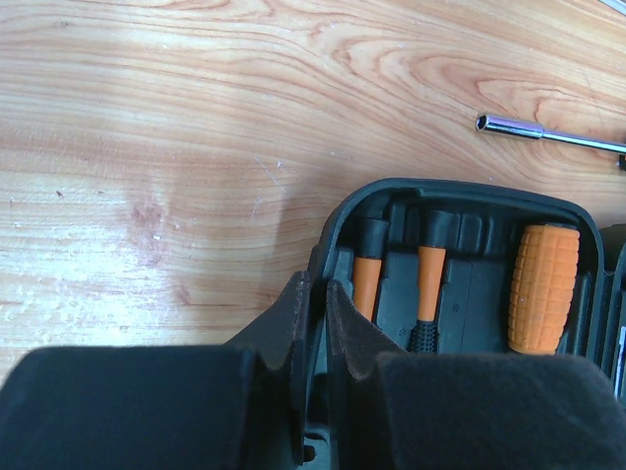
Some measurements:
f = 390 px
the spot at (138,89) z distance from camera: 15.2 centimeters
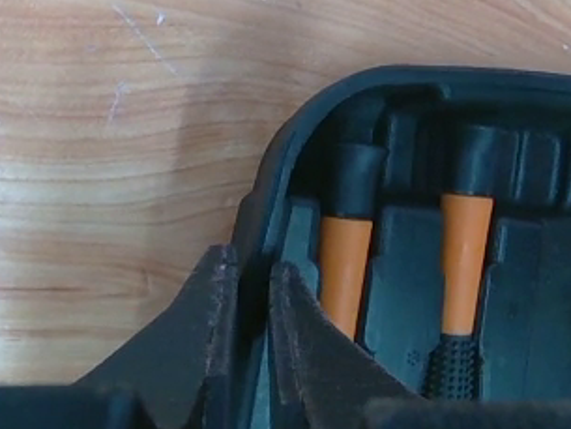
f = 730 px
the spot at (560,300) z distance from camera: 18.3 centimeters
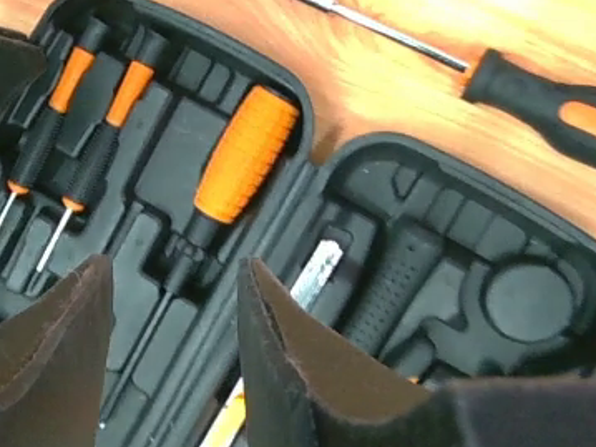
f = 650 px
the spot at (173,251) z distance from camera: 30.6 centimeters
